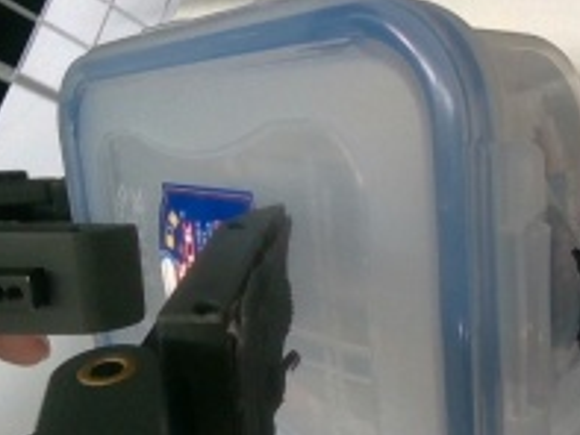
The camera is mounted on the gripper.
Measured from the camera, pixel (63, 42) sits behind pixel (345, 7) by 38.8 cm.
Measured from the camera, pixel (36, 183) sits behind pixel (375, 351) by 10.0 cm.
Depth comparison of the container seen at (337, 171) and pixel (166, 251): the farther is pixel (166, 251).
